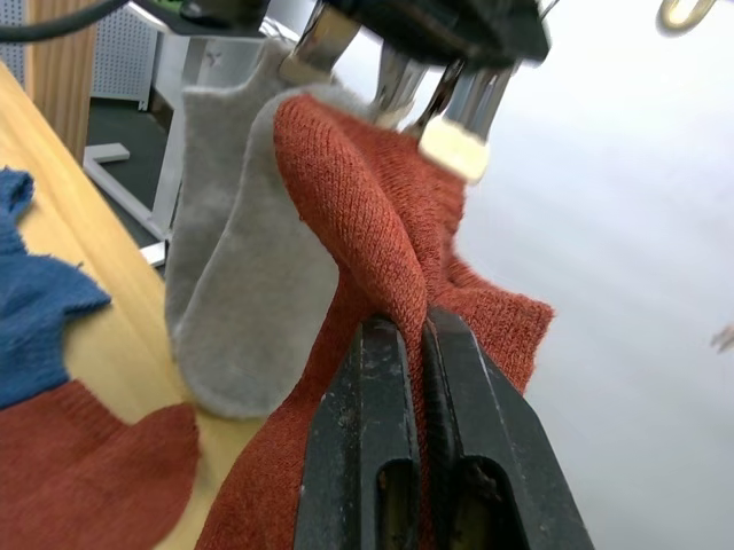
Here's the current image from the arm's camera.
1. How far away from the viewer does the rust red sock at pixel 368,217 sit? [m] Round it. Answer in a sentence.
The rust red sock at pixel 368,217 is at a depth of 0.09 m.
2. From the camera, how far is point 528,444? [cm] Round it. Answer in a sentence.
The estimated depth of point 528,444 from the camera is 6 cm.
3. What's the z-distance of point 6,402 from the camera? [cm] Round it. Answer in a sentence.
The estimated depth of point 6,402 from the camera is 21 cm.
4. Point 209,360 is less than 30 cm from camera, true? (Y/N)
Y.
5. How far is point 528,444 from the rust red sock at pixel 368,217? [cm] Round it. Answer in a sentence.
Point 528,444 and the rust red sock at pixel 368,217 are 5 cm apart.
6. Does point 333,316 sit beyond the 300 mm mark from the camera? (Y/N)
N.
